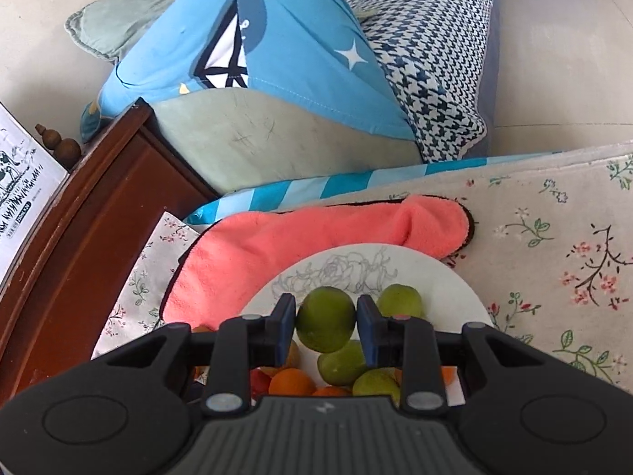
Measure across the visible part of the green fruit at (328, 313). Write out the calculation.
True size: about 2.8 cm
Endpoints: (315, 350), (337, 288)
Size in the image = sqrt((337 - 315)^2 + (350 - 288)^2) = 66 px
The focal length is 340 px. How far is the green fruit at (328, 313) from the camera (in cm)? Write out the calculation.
Depth = focal length * true size / size in the image = 340 * 2.8 / 66 = 14.4 cm
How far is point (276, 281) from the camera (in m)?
0.27
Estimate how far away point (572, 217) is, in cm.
18.1
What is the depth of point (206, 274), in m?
0.31
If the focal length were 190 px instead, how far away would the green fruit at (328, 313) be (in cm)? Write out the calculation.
Depth = focal length * true size / size in the image = 190 * 2.8 / 66 = 8.1 cm
